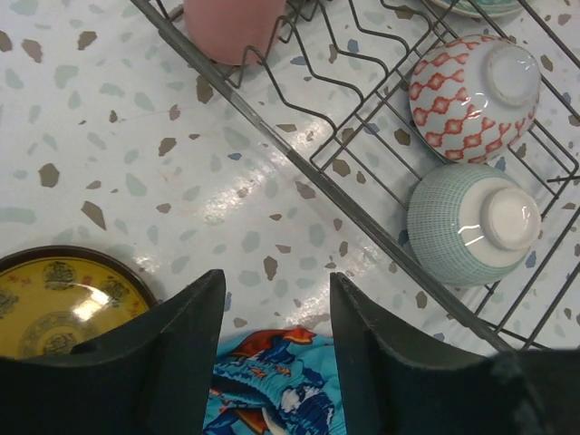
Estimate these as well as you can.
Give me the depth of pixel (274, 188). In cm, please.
31.1 cm
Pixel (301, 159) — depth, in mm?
196 mm
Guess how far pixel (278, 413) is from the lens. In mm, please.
224 mm
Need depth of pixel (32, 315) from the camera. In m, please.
0.259 m
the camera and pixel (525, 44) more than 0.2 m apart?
Yes
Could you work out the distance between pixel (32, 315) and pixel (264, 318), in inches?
6.9 in
